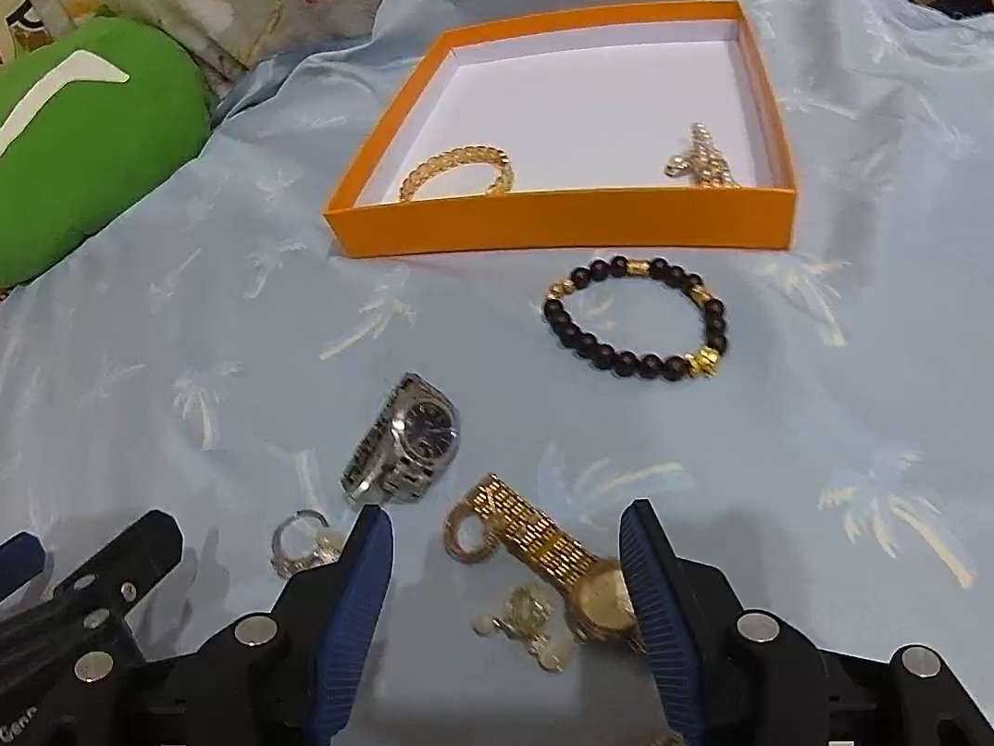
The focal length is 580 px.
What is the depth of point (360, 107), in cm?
39.1
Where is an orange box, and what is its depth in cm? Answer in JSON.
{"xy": [559, 223], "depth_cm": 22.5}
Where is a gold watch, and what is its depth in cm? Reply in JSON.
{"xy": [552, 556], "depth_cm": 14.7}
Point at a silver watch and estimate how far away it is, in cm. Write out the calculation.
Location: (403, 446)
Endpoints: (370, 428), (442, 472)
Apparent size = sqrt((442 - 370)**2 + (472 - 428)**2) = 84 px
True size ~ 2.7 cm
Depth = focal length * true size / apparent size = 580 * 2.7 / 84 = 18.6 cm
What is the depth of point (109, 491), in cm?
20.4
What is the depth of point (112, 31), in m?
0.43
